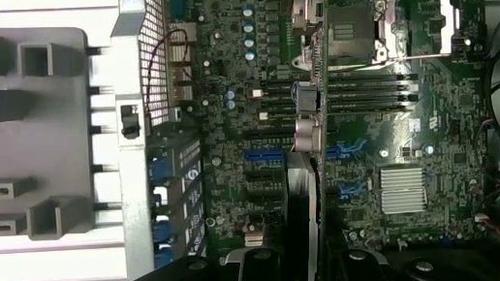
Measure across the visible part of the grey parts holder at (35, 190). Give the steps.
Real span: about 20.3 cm
Edge pixels: (34, 28), (34, 239)
Span in pixels = 239 - 28 = 211 px
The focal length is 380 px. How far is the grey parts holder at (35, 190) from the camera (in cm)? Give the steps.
Depth = focal length * real span / span in pixels = 380 * 20.3 / 211 = 36.6 cm
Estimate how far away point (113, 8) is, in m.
0.379
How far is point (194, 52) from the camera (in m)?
0.362
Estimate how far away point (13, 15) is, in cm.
37.8
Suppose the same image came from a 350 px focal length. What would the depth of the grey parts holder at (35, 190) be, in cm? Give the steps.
Depth = focal length * real span / span in pixels = 350 * 20.3 / 211 = 33.7 cm
